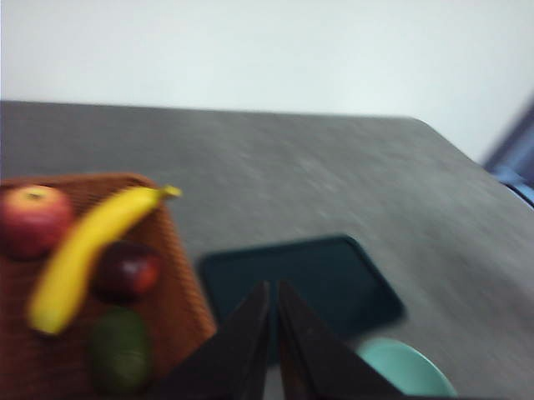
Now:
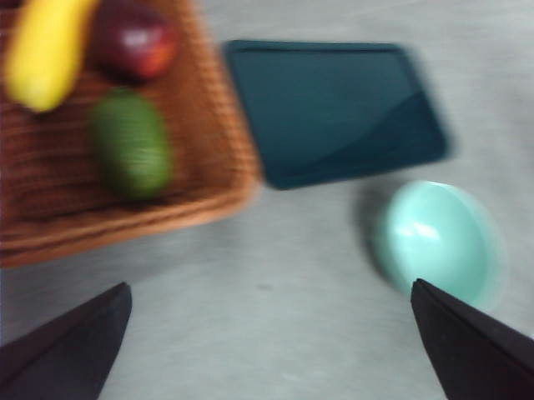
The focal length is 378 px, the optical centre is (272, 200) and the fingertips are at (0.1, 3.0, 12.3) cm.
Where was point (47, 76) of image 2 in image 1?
[60, 306]
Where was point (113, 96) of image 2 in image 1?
[111, 312]
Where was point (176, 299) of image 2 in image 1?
out of view
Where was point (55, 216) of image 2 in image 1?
out of view
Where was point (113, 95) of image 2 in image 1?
[110, 313]
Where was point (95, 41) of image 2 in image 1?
[99, 275]
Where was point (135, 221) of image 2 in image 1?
out of view
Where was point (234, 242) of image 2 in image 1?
out of view
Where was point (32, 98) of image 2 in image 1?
[47, 325]
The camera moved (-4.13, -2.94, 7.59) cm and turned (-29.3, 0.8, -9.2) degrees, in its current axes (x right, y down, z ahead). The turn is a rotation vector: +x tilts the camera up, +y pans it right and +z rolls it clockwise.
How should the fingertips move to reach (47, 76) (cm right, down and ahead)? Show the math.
In image 1: (60, 306)
Lens distortion: small
Corrected for the turn = (60, 306) rotated by (29.3, -0.8, 9.2) degrees = (52, 72)
Shift in x = 52 - 47 = 5 px, too small to triangulate
Depth: about 26.8 cm
Right of the camera = (x - centre x) * depth / focal length = (47 - 272) * 26.8 / 378 = -16.0 cm
Down from the camera = (y - centre y) * depth / focal length = (76 - 200) * 26.8 / 378 = -8.8 cm
From the fingertips = (right, down, depth) - fingertips = (-16.0, -8.8, 26.8) - (0.1, 3.0, 12.3) = (-16.1, -11.8, 14.5) cm
Between the fingers? no
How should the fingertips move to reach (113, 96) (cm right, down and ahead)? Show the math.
In image 1: (111, 312)
Lens distortion: small
Corrected for the turn = (111, 312) rotated by (29.3, -0.8, 9.2) degrees = (105, 87)
Shift in y = 87 - 96 = -9 px, too small to triangulate
Depth: about 27.0 cm
Right of the camera = (x - centre x) * depth / focal length = (113 - 272) * 27.0 / 378 = -11.4 cm
Down from the camera = (y - centre y) * depth / focal length = (96 - 200) * 27.0 / 378 = -7.4 cm
From the fingertips = (right, down, depth) - fingertips = (-11.4, -7.4, 27.0) - (0.1, 3.0, 12.3) = (-11.5, -10.4, 14.7) cm
Between the fingers? no
